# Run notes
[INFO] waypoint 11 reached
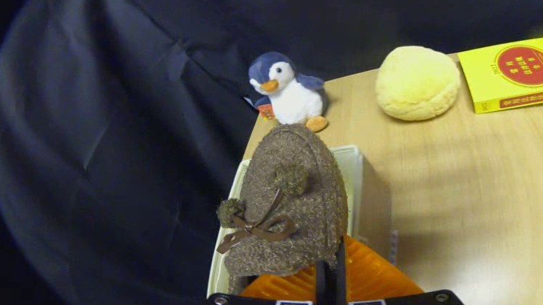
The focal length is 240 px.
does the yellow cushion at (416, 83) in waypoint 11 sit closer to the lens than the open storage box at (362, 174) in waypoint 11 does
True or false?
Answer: false
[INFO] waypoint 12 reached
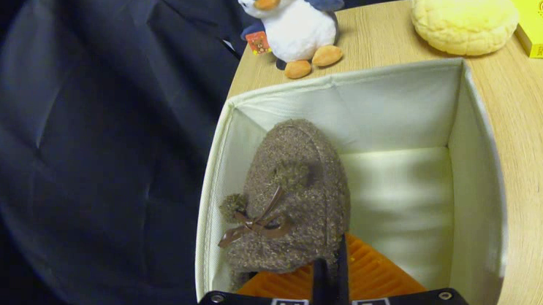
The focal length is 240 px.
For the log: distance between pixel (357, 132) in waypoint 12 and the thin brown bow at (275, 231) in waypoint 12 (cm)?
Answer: Around 14.2 cm, point to point.
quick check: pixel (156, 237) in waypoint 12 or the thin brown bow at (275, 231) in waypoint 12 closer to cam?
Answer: That would be the thin brown bow at (275, 231) in waypoint 12.
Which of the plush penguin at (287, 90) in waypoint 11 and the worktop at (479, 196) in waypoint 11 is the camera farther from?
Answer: Farther: the plush penguin
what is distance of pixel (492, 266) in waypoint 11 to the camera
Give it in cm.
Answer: The camera is 18.4 cm from pixel (492, 266) in waypoint 11.
